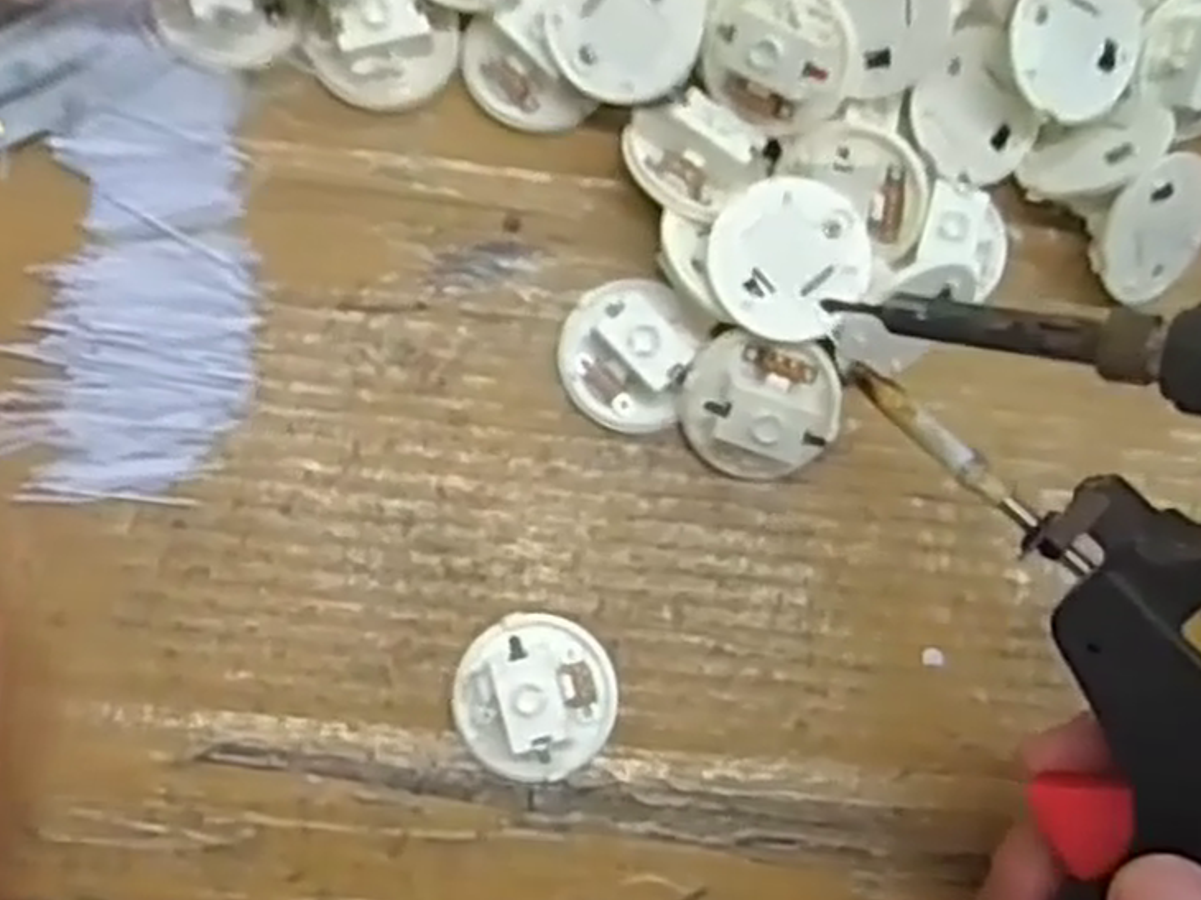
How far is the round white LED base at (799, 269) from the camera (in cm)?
30.7
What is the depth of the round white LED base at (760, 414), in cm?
31.3
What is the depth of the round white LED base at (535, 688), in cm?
30.2
